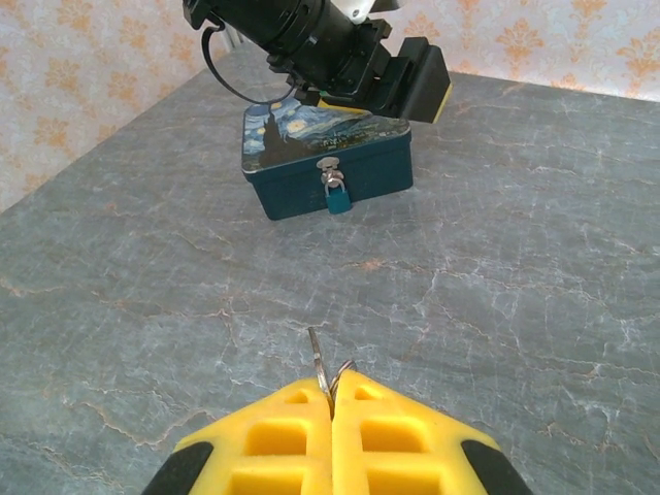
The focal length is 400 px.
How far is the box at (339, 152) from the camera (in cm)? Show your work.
True size ≈ 16.9 cm
Endpoints: (243, 163), (410, 144)
Apparent size = √((410 − 243)² + (163 − 144)²) = 168 px
Distance = focal length × true size ÷ apparent size = 400 × 16.9 ÷ 168 = 40.2 cm
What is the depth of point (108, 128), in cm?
72.4
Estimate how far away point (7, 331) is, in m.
0.436
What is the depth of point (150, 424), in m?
0.333
